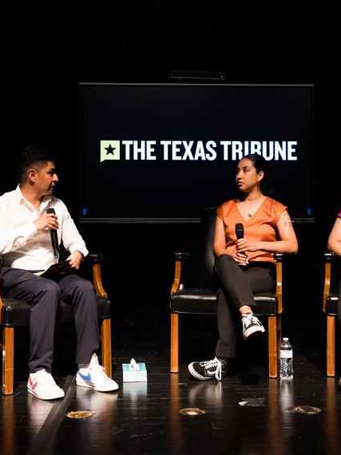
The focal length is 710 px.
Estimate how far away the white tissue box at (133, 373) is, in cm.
369.1
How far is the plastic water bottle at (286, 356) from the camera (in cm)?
370.7
